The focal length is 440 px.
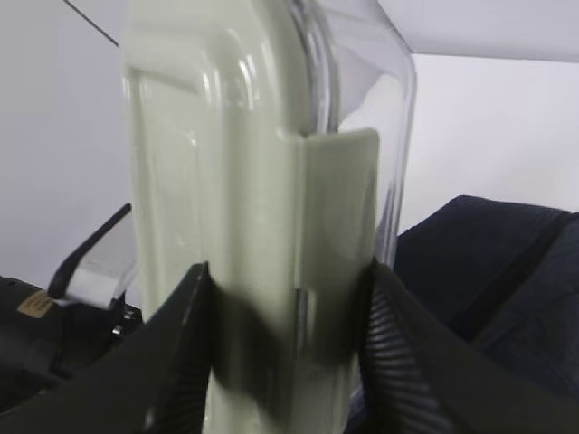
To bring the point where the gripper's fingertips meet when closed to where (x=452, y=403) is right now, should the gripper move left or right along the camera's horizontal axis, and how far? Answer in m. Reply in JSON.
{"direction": "right", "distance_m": 0.023}

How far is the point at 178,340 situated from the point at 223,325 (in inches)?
0.82

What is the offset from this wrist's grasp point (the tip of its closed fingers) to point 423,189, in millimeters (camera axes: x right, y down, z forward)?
(160, -39, 414)

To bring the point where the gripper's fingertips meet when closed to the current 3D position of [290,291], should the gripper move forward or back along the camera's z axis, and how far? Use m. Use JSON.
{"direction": "back", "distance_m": 0.034}

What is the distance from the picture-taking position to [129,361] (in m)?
0.074

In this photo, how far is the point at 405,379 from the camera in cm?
7.7

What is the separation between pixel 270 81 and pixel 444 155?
1.662 feet

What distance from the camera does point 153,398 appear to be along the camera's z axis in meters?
0.063

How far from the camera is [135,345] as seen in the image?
7.9cm

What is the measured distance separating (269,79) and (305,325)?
1.92 inches

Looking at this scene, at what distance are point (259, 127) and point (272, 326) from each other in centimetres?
4.1

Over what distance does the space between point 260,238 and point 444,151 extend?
0.508 meters

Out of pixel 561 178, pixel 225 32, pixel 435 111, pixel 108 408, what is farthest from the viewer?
pixel 435 111

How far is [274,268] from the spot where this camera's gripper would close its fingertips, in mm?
37

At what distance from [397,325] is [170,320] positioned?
44mm

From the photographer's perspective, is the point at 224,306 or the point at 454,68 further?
the point at 454,68

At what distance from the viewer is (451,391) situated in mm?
65

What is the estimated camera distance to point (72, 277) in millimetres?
283

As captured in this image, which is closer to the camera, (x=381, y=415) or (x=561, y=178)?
(x=381, y=415)

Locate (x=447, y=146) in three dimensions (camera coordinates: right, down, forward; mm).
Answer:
(193, -68, 551)

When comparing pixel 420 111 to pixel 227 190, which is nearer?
pixel 227 190

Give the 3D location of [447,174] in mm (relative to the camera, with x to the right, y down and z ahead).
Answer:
(183, -30, 524)

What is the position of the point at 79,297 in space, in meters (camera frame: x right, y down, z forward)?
(-0.134, 0.061, 0.282)

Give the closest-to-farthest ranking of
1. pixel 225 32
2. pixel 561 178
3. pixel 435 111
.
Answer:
pixel 225 32, pixel 561 178, pixel 435 111

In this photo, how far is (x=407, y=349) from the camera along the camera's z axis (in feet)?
0.255

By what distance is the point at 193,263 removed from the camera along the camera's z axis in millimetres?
118

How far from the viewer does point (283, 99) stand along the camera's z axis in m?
0.077
